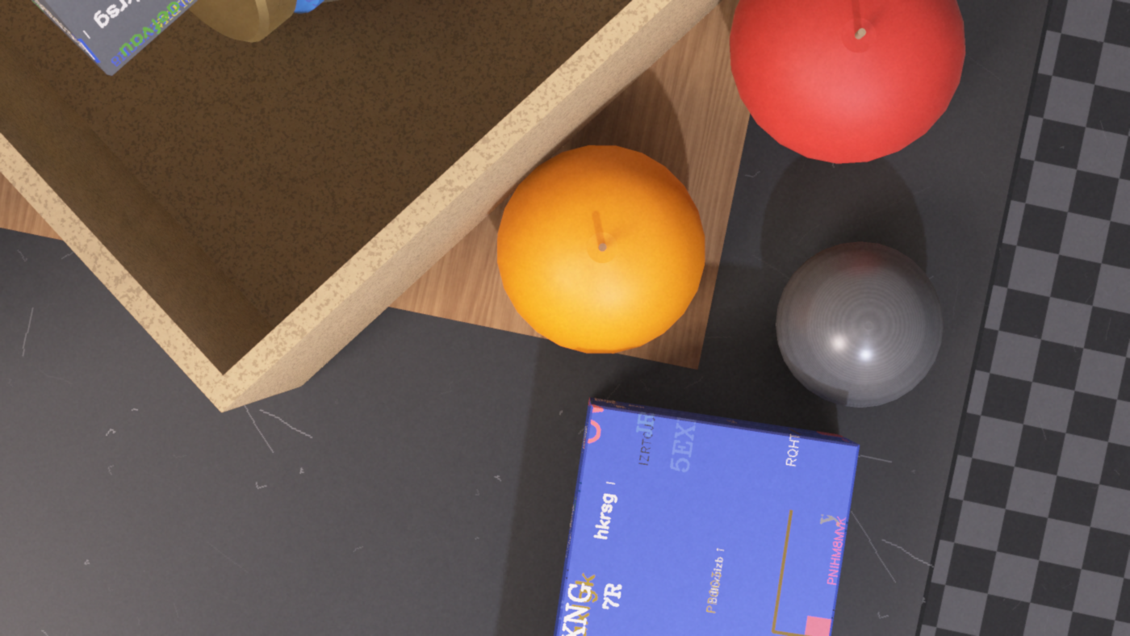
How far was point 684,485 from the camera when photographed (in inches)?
34.65

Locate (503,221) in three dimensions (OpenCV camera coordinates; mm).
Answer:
(-21, -32, 904)

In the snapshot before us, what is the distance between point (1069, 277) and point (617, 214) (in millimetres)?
773

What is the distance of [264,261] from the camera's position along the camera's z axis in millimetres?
941

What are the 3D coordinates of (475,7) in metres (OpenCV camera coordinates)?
(-0.031, -0.109, 0.941)

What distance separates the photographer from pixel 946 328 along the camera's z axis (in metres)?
0.946

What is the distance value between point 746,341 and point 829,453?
3.08 inches

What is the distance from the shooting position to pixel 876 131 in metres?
0.884

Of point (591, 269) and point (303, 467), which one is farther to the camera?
point (303, 467)

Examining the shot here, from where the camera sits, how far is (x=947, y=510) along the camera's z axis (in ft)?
5.249

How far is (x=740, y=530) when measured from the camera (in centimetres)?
88.0

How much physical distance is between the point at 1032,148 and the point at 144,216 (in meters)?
0.846

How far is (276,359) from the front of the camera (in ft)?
2.377

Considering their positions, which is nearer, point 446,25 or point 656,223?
point 656,223

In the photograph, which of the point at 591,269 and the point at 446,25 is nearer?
the point at 591,269

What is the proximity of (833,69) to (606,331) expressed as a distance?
11.4 centimetres

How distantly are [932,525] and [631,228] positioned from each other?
16.3 centimetres

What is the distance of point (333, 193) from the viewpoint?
941 mm

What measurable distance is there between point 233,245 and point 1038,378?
772 millimetres

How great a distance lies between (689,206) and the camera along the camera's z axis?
35.36 inches

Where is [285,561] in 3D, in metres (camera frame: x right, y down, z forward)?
(-0.099, 0.086, 0.946)
